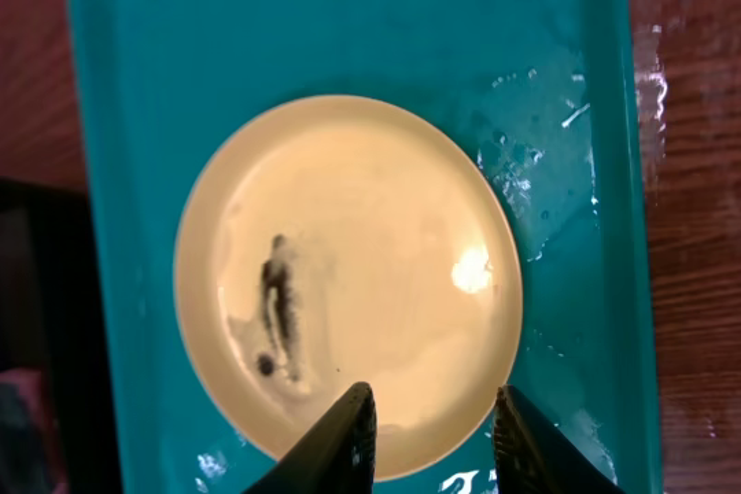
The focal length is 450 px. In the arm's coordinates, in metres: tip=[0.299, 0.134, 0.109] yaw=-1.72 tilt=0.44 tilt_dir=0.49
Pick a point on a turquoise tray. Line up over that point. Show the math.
Turquoise tray: pixel (508, 69)
Going straight down, the gripper lands at: (501, 302)
Offset right in the picture ~ 0.000 m
Offset up in the picture ~ 0.106 m
Picture right, in the arm's axes = (cos(yaw), sin(yaw)) = (cos(-1.72), sin(-1.72)) = (-0.149, -0.989)
Picture up, in the arm's axes = (-sin(yaw), cos(yaw)) = (0.989, -0.149)
Move = offset right * picture right + offset up * picture up = 0.000 * (-0.149, -0.989) + 0.106 * (0.989, -0.149) = (0.105, -0.016) m
New position = tip + move = (0.299, 0.134) + (0.105, -0.016) = (0.404, 0.118) m
Length of the move = sqrt(0.105**2 + (-0.016)**2) = 0.106 m
Lined up before moving (within 0.02 m)? 0.106 >= 0.02, so no
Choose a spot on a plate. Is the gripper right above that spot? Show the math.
Plate: pixel (349, 275)
Going straight down, the gripper lands at: (501, 302)
Offset right in the picture ~ -0.079 m
Offset up in the picture ~ 0.008 m
Picture right, in the arm's axes = (cos(yaw), sin(yaw)) = (cos(-1.72), sin(-1.72)) = (-0.149, -0.989)
Picture up, in the arm's axes = (-sin(yaw), cos(yaw)) = (0.989, -0.149)
Move = offset right * picture right + offset up * picture up = -0.079 * (-0.149, -0.989) + 0.008 * (0.989, -0.149) = (0.020, 0.077) m
New position = tip + move = (0.299, 0.134) + (0.020, 0.077) = (0.319, 0.211) m
Length of the move = sqrt(0.020**2 + 0.077**2) = 0.080 m
Lined up (within 0.02 m)? 0.080 >= 0.02, so no
